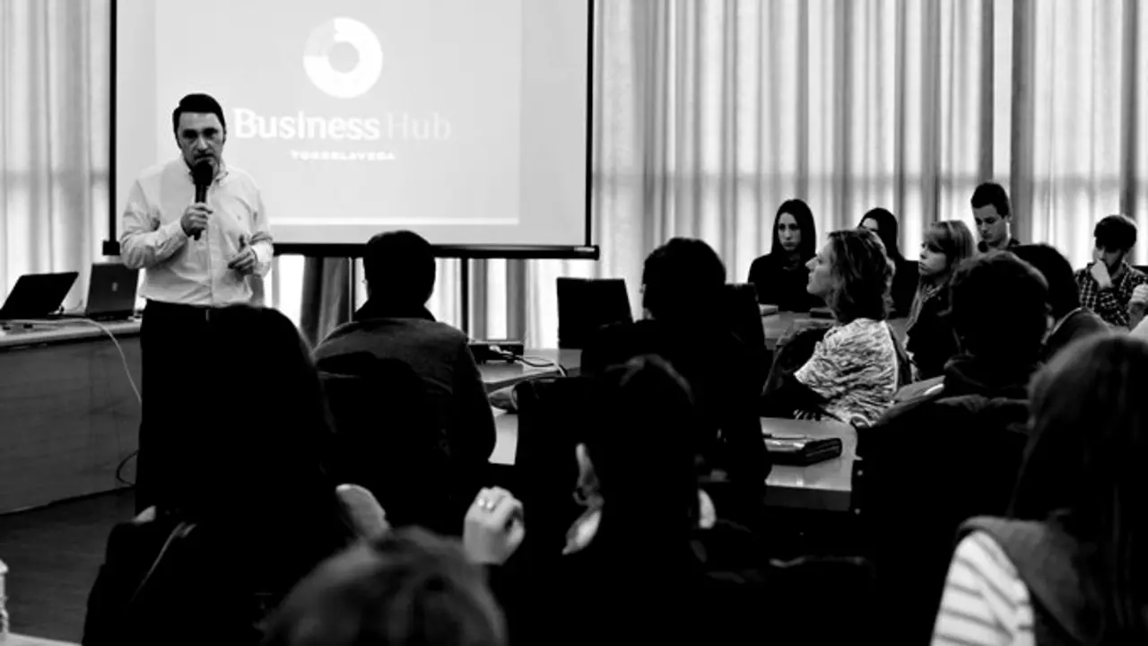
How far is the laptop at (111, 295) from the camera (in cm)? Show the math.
Edges: (111, 262), (111, 320)
Real size ≈ 25.1 cm
Apparent size = 320 - 262 = 58 px
Focal length ≈ 1550 px
Depth = focal length · real size / apparent size = 1550 · 25.1 / 58 = 670.8 cm
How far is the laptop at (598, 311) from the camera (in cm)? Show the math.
Edges: (557, 314), (631, 314)
Real size ≈ 29.5 cm
Apparent size = 631 - 557 = 74 px
Depth = focal length · real size / apparent size = 1550 · 29.5 / 74 = 617.9 cm
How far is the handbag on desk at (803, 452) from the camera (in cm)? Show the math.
Edges: (765, 448), (842, 451)
Real size ≈ 17.2 cm
Apparent size = √((842 - 765)² + (451 - 448)²) = 77 px
Depth = focal length · real size / apparent size = 1550 · 17.2 / 77 = 346.2 cm
